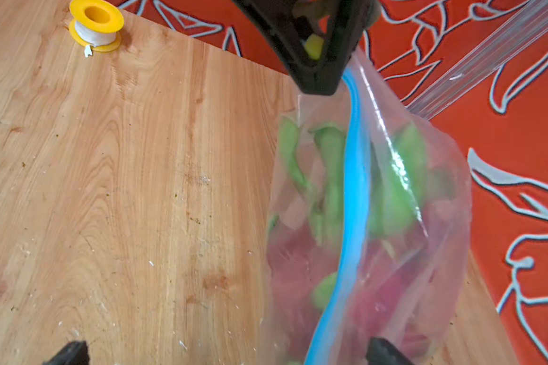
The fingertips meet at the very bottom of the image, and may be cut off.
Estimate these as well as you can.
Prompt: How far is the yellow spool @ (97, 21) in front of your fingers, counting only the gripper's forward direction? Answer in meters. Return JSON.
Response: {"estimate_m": 0.354}

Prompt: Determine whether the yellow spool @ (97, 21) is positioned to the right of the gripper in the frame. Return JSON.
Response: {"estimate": false}

